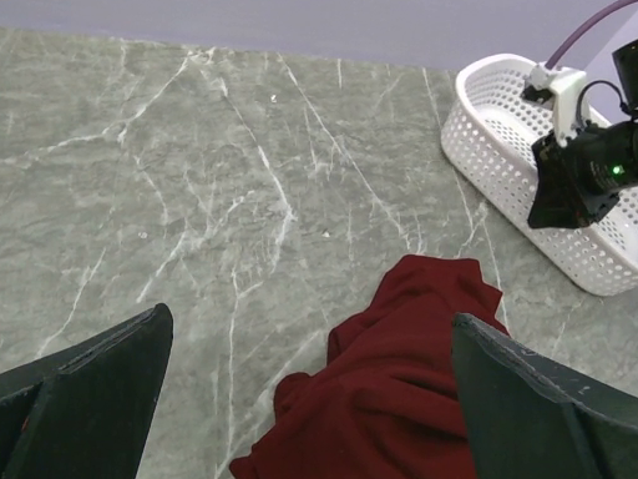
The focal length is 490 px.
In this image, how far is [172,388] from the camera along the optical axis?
367 mm

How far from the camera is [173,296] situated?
41.1 cm

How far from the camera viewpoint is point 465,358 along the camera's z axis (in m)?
0.131

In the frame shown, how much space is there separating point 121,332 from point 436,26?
71.3cm

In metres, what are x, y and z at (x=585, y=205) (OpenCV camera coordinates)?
(0.261, -0.033, 0.472)

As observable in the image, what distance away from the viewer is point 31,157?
17.40 inches

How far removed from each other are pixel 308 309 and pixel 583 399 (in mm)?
374

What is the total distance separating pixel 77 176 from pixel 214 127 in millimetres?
154

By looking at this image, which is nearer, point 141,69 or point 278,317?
point 278,317

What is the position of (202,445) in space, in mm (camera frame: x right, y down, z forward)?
(-85, 151, 351)

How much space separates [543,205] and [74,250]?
18.51 inches

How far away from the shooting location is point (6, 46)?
1.659ft

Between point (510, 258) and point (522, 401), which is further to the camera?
point (510, 258)

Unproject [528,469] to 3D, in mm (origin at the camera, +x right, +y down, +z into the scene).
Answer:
(39, 43, 88)

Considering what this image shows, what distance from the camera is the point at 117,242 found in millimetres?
422

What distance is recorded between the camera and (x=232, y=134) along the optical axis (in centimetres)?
54.2

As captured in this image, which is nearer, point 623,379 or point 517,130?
point 623,379

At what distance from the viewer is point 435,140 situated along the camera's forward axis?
66.6cm

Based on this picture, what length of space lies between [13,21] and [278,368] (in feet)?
1.498

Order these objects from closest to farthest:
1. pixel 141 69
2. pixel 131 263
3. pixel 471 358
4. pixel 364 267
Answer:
pixel 471 358, pixel 131 263, pixel 364 267, pixel 141 69

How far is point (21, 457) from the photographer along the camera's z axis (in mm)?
78

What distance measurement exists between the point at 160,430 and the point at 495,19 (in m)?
0.714

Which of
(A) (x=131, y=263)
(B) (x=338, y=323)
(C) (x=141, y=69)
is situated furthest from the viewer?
(C) (x=141, y=69)
